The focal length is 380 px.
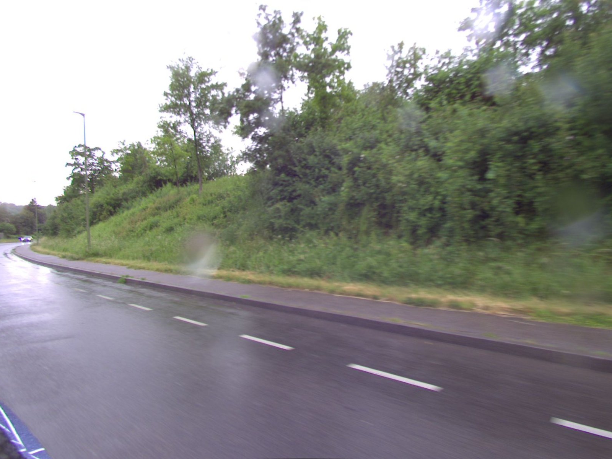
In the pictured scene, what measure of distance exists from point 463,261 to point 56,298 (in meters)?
9.64

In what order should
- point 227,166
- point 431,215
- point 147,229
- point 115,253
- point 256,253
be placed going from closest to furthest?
1. point 431,215
2. point 256,253
3. point 115,253
4. point 147,229
5. point 227,166

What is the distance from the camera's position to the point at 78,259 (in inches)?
852

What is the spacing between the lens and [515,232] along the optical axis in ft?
27.4

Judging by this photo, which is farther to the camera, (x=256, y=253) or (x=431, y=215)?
(x=256, y=253)

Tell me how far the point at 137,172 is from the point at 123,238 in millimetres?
23655

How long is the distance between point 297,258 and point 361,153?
4433mm

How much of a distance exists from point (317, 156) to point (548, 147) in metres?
8.11

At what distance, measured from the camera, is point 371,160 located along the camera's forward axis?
11.9 meters

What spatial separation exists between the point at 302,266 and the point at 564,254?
246 inches

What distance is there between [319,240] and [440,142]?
4.57m

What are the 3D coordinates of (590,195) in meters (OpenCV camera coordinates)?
(6.06, -0.70, 8.10)

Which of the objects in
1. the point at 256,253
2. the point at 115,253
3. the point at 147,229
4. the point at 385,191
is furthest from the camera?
the point at 147,229

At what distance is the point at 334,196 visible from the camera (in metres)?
12.6

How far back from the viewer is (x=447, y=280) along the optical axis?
804 cm

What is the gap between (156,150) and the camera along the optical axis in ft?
103

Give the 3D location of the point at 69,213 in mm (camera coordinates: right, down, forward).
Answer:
(-22830, -1500, 37004)

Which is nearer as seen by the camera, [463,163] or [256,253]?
[463,163]

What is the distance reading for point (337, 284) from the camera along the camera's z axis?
30.2 feet

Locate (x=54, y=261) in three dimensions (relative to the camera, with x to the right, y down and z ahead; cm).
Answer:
(-1458, 182, 2218)

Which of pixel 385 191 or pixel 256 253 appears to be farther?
pixel 256 253

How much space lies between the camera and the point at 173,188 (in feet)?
119

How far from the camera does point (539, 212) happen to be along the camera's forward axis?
28.1 ft
